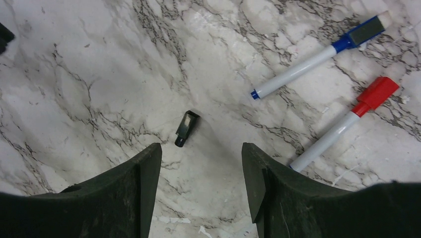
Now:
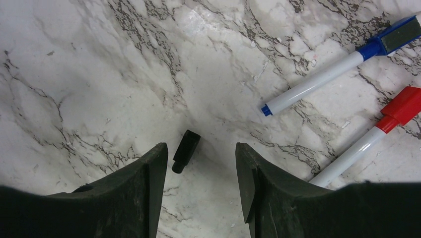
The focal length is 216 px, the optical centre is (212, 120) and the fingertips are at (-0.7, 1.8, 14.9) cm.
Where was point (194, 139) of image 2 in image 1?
[195, 118]
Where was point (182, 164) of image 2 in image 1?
[184, 138]
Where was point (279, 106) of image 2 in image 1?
[266, 91]
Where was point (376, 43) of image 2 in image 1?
[346, 39]
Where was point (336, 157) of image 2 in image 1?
[317, 139]
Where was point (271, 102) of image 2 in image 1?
[259, 88]
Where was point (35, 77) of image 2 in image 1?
[74, 64]
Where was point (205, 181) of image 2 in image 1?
[203, 158]
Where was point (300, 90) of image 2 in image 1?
[283, 78]
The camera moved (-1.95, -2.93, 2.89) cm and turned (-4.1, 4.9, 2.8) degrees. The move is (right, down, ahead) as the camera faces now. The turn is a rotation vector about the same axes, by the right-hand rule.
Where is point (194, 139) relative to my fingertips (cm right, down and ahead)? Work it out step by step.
In image 1: (195, 118)
Lens distortion: small
With the camera's turn undone = (195, 118) rotated by (4.1, -4.9, -2.8) degrees = (176, 104)
Disparity in y = 104 - 139 = -35 px
Pixels from centre = 104 - 120 = -16 px
Depth = (focal length × move down - pixels from centre × move ahead) / disparity = (216 × (-2.93) - (-16) × 2.89) / (-35) = (-632.88 - (-46.24)) / (-35) = -586.64 / (-35) = 16.8 cm
Right of the camera = (x - centre x) × depth / focal length = (194 - 212) × 16.8 / 216 = -1.4 cm
Down from the camera = (y - centre y) × depth / focal length = (139 - 120) × 16.8 / 216 = 1.5 cm
Offset = (right, down, depth) - fingertips = (-1.4, 1.5, 16.8) - (-0.7, 1.8, 14.9) = (-0.7, -0.3, 1.9) cm
Between the fingers? maybe
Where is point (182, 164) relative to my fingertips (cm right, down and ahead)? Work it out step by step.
In image 1: (184, 138)
Lens distortion: small
With the camera's turn undone = (184, 138) rotated by (4.1, -4.9, -2.8) degrees = (166, 124)
Disparity in y = 124 - 164 = -40 px
Pixels from centre = 124 - 120 = 4 px
Depth = (focal length × move down - pixels from centre × move ahead) / disparity = (216 × (-2.93) - 4 × 2.89) / (-40) = (-632.88 - 11.56) / (-40) = -644.44 / (-40) = 16.1 cm
Right of the camera = (x - centre x) × depth / focal length = (182 - 212) × 16.1 / 216 = -2.2 cm
Down from the camera = (y - centre y) × depth / focal length = (164 - 120) × 16.1 / 216 = 3.3 cm
Offset = (right, down, depth) - fingertips = (-2.2, 3.3, 16.1) - (-0.7, 1.8, 14.9) = (-1.5, 1.5, 1.2) cm
Between the fingers? no
